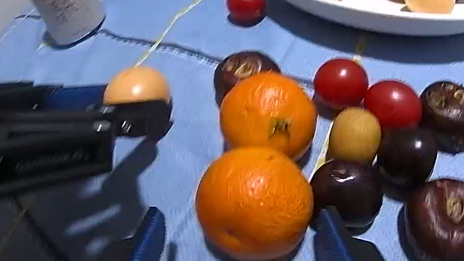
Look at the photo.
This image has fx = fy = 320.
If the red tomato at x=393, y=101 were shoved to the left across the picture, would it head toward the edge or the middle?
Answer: The middle
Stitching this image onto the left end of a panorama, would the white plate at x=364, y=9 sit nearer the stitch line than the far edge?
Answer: Yes
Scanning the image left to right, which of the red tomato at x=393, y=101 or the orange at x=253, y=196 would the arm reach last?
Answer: The red tomato
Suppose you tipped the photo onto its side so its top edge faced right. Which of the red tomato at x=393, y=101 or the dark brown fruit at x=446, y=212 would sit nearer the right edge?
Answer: The red tomato
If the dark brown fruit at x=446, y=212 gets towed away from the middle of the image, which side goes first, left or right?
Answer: Right
